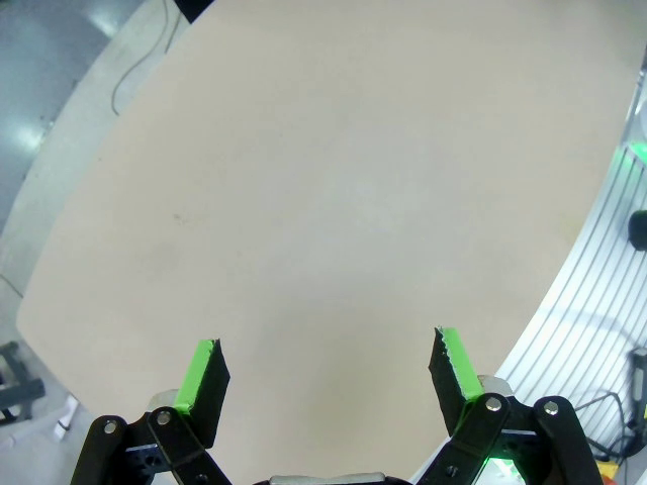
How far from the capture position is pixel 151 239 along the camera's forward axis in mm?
425

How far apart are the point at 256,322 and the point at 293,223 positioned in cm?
12.3

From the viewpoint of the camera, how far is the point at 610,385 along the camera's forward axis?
523 millimetres

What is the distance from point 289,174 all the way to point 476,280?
25.4 cm

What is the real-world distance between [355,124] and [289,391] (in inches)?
12.88

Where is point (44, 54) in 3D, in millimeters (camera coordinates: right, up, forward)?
(-1612, 1123, 1456)

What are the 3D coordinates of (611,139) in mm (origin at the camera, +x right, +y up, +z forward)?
(426, 160, 406)

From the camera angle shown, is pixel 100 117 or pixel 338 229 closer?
pixel 338 229

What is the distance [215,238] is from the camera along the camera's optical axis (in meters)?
0.422

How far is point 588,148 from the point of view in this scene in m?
0.407

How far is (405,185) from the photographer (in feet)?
1.362

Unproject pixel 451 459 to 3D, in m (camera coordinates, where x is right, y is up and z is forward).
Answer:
(0.033, -0.055, 0.080)

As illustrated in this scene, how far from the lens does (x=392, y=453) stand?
0.404 meters

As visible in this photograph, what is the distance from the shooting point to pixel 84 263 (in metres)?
0.428

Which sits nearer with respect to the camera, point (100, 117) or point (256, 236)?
point (256, 236)

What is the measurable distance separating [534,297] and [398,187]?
221 millimetres

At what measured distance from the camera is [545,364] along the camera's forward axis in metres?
0.535

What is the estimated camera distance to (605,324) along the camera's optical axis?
20.88 inches

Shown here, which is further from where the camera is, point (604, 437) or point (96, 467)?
point (604, 437)

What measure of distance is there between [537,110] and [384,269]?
303 mm

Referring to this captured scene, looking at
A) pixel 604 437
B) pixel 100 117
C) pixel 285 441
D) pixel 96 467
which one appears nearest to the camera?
pixel 96 467

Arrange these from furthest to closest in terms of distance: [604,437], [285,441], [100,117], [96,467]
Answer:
1. [100,117]
2. [604,437]
3. [285,441]
4. [96,467]

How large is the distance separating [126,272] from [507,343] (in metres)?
0.489
